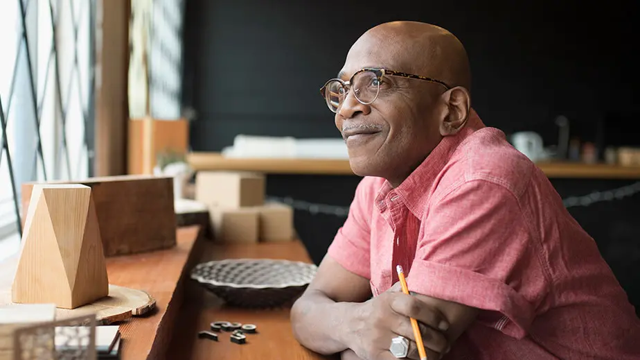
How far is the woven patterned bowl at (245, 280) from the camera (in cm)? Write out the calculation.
Endpoints: (190, 277), (313, 277)
True size ≈ 36.3 cm
Apparent size = 313 - 190 = 123 px
Focal length ≈ 660 px
Distance = focal length × true size / apparent size = 660 × 36.3 / 123 = 194.8 cm
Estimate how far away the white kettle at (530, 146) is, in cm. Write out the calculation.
Endpoints: (512, 134), (545, 158)
True size ≈ 36.8 cm
Apparent size = √((545 - 512)² + (158 - 134)²) = 41 px
Distance = focal length × true size / apparent size = 660 × 36.8 / 41 = 592.4 cm
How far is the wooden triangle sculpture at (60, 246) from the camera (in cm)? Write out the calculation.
Endpoints: (61, 184), (61, 308)
True size ≈ 22.5 cm
Apparent size = 308 - 184 = 124 px
Distance = focal length × true size / apparent size = 660 × 22.5 / 124 = 119.8 cm
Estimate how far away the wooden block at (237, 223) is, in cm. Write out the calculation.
Endpoints: (210, 224), (259, 224)
True size ≈ 21.4 cm
Apparent size = 259 - 210 = 49 px
Distance = focal length × true size / apparent size = 660 × 21.4 / 49 = 288.2 cm
